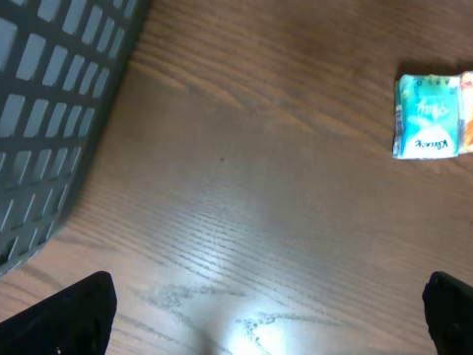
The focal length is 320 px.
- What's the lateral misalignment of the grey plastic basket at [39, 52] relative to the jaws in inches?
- left: 5.2 inches
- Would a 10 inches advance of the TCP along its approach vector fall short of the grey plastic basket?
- no
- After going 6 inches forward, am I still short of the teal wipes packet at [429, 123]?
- yes
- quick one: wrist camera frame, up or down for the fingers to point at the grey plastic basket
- up
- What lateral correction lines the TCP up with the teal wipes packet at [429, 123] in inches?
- right: 5.7 inches
